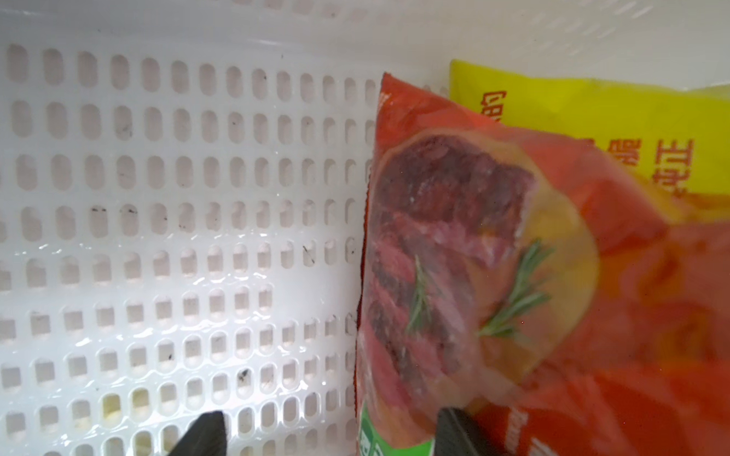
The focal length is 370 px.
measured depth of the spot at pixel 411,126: 12 cm
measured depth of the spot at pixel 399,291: 11 cm
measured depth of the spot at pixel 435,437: 10 cm
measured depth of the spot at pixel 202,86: 12 cm
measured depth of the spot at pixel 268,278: 14 cm
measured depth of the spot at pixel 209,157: 13 cm
